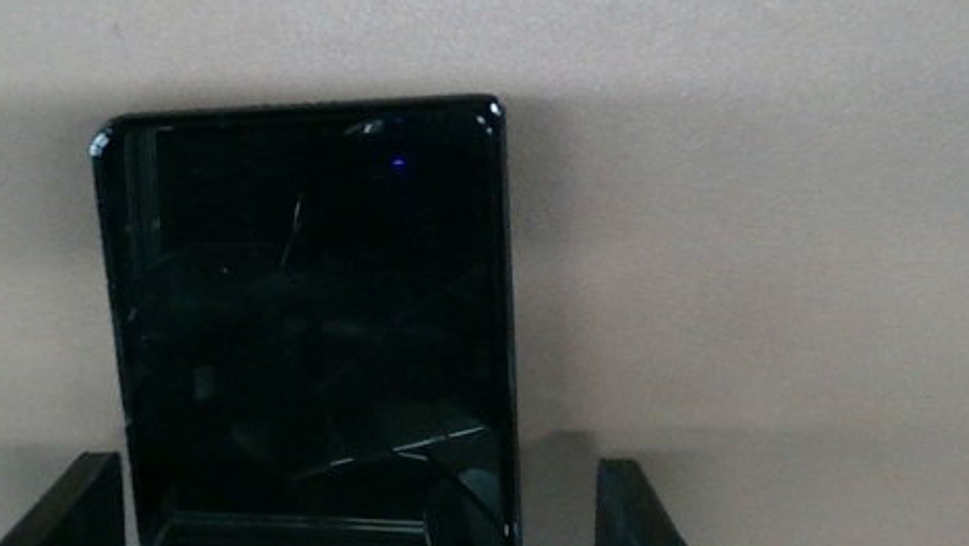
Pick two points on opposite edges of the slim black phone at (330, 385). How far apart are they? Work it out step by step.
Physical span: about 6.9 cm
Endpoints: (120, 396), (514, 377)
Span in pixels = sqrt((514 - 120)^2 + (396 - 377)^2) = 394 px
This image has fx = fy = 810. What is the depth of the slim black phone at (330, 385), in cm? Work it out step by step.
Distance = focal length * physical span / span in pixels = 810 * 6.9 / 394 = 14.2 cm
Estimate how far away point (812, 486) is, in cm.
15.8
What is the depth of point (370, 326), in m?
0.137
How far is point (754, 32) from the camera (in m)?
0.142
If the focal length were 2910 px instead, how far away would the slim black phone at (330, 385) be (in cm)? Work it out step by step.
Distance = focal length * physical span / span in pixels = 2910 * 6.9 / 394 = 51.0 cm
